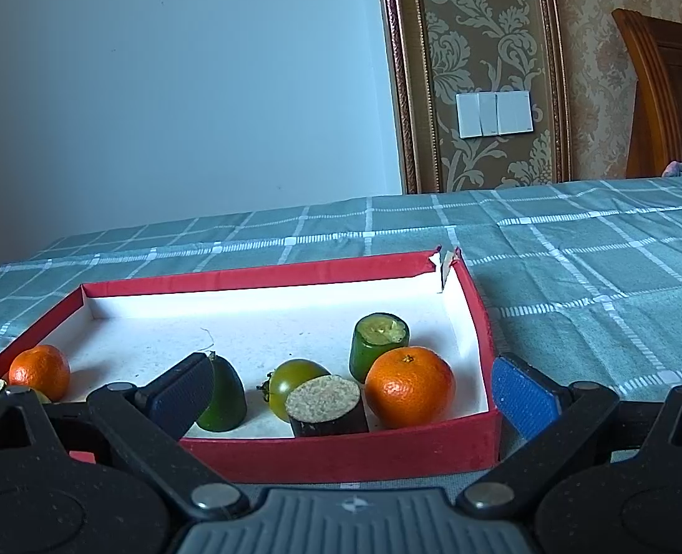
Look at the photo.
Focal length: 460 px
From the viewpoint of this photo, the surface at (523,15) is 81.2cm away.
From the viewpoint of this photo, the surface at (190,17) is 76.7cm away.
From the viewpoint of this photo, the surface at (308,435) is 19.0cm away.
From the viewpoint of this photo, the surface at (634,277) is 33.1cm away.
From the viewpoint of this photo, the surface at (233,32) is 79.1cm away.
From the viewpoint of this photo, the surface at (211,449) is 18.4cm away.
